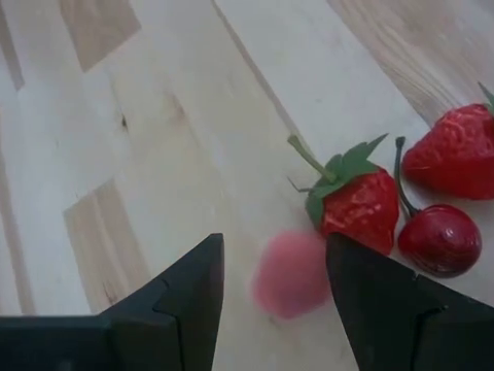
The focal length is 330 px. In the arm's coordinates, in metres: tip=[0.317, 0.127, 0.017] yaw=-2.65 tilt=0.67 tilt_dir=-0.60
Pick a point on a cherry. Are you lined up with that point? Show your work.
Cherry: pixel (440, 240)
Going straight down, the gripper lands at: (293, 248)
Offset right in the picture ≈ 0.051 m
Offset up in the picture ≈ 0.001 m
Picture right, in the arm's axes = (cos(yaw), sin(yaw)) = (cos(-2.65), sin(-2.65)) = (-0.882, -0.472)
Picture up, in the arm's axes = (-sin(yaw), cos(yaw)) = (0.472, -0.882)
Move = offset right × picture right + offset up × picture up = 0.051 × (-0.882, -0.472) + 0.001 × (0.472, -0.882) = (-0.045, -0.025) m
Goal = tip + move = (0.317, 0.127) + (-0.045, -0.025) = (0.272, 0.102) m
Length of the move = √((-0.045)² + (-0.025)²) = 0.051 m
Lined up (within 0.02 m)? 0.051 ≥ 0.02, so no
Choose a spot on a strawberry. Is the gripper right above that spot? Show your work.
Strawberry: pixel (356, 206)
Going straight down, the gripper lands at: (293, 248)
Offset right in the picture ≈ 0.026 m
Offset up in the picture ≈ 0.012 m
Picture right, in the arm's axes = (cos(yaw), sin(yaw)) = (cos(-2.65), sin(-2.65)) = (-0.882, -0.472)
Picture up, in the arm's axes = (-sin(yaw), cos(yaw)) = (0.472, -0.882)
Move = offset right × picture right + offset up × picture up = 0.026 × (-0.882, -0.472) + 0.012 × (0.472, -0.882) = (-0.017, -0.023) m
Goal = tip + move = (0.317, 0.127) + (-0.017, -0.023) = (0.300, 0.104) m
Length of the move = √((-0.017)² + (-0.023)²) = 0.029 m
Lined up (within 0.02 m)? 0.029 ≥ 0.02, so no
